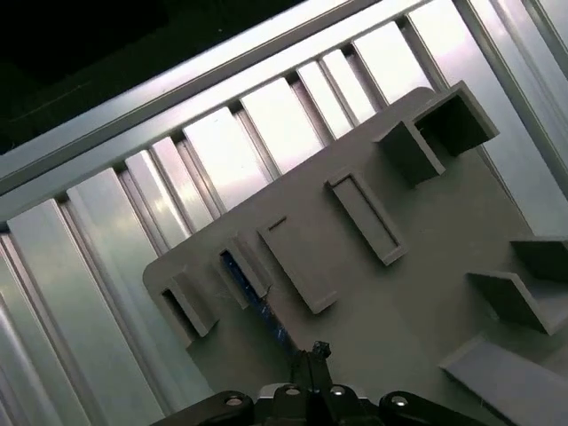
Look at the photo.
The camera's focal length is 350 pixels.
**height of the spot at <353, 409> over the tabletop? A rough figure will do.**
11 cm.

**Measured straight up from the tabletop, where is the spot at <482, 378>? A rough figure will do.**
4 cm.

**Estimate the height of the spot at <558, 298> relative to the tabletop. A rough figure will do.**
3 cm.

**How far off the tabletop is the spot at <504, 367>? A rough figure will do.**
4 cm.

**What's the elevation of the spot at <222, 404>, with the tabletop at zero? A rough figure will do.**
10 cm.

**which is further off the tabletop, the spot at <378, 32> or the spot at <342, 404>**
The spot at <342, 404>.

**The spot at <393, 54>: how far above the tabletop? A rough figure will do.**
0 cm.

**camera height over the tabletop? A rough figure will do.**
21 cm.

